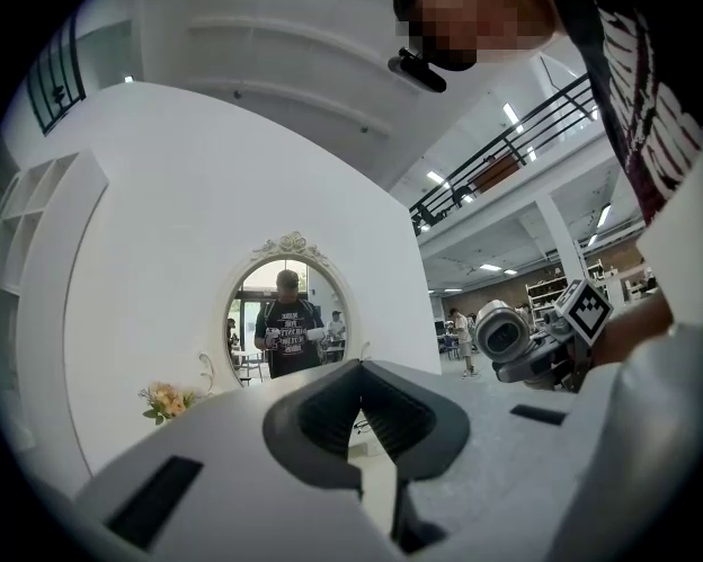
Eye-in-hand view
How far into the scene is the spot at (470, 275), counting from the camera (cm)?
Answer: 511.7 centimeters
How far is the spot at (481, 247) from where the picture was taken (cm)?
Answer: 309.6 centimeters
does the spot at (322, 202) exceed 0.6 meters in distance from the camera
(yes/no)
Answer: Yes
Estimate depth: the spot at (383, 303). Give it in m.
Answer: 0.800 meters
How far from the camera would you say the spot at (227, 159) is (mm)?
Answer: 612 millimeters
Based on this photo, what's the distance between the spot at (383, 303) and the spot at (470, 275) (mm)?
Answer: 5846 millimeters
